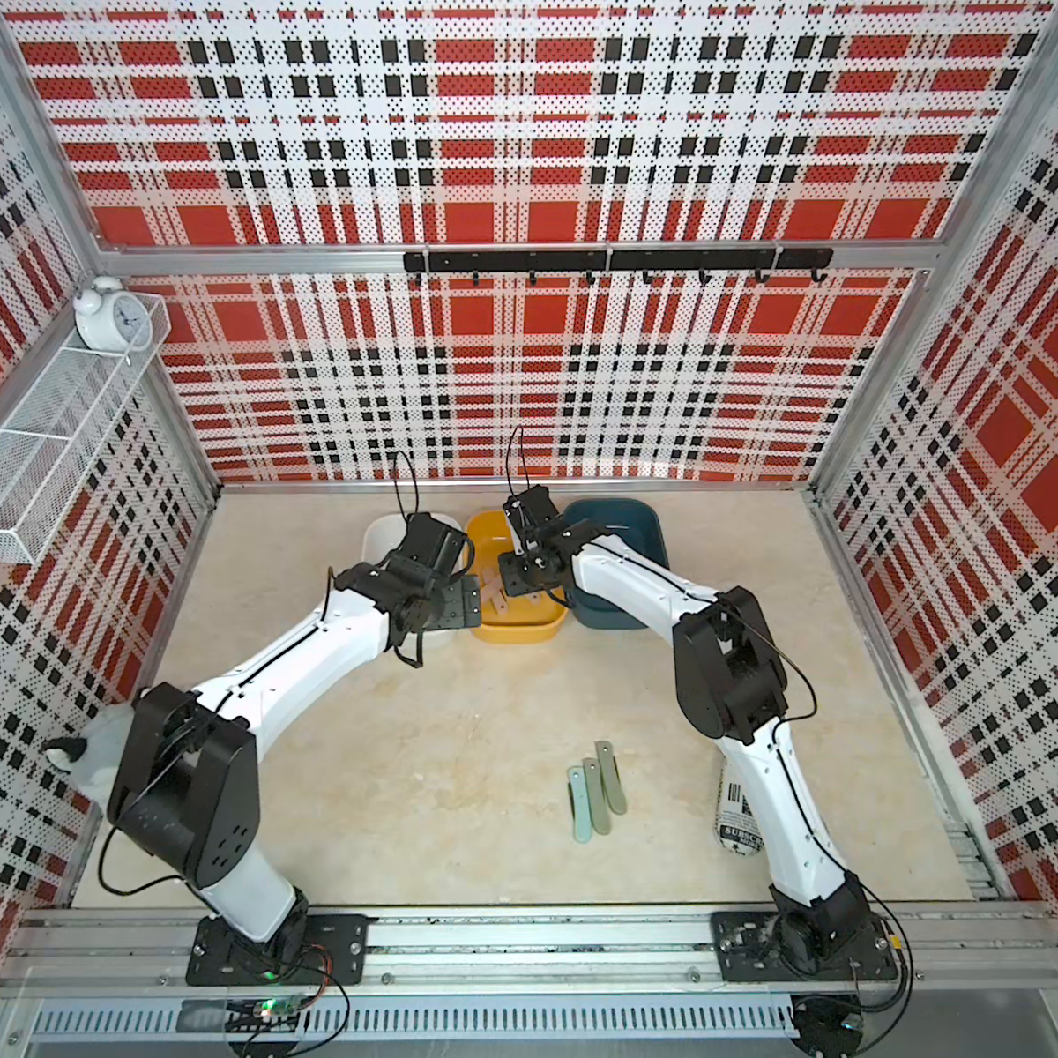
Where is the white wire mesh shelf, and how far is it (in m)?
(17, 484), 0.718 m
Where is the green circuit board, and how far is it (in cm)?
(281, 1013), 70.1 cm
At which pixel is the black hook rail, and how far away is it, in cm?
(589, 261), 90.6 cm
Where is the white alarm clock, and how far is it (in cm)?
(108, 318), 81.0 cm
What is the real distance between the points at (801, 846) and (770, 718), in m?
0.13
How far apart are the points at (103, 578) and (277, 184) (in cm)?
60.7
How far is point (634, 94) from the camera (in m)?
0.78
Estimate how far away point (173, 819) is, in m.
0.46
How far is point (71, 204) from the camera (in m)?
0.84
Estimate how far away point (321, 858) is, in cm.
82.4
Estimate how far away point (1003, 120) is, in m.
0.80
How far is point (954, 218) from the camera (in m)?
0.88
